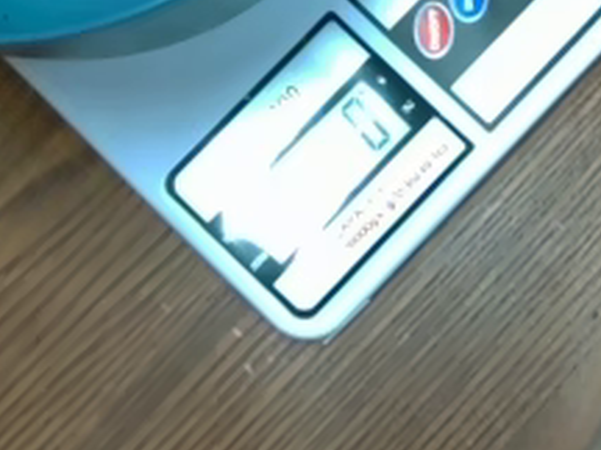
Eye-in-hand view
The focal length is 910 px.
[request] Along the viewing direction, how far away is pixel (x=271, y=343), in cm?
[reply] 26.6 centimeters.
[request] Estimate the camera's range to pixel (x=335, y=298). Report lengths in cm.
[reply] 24.9 centimeters.
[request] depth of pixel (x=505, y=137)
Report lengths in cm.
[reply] 24.8 centimeters.
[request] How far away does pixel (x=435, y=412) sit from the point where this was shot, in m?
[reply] 0.255 meters.
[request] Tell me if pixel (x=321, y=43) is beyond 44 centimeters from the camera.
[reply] No.
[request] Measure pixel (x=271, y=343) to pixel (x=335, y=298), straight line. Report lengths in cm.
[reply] 2.8 centimeters.
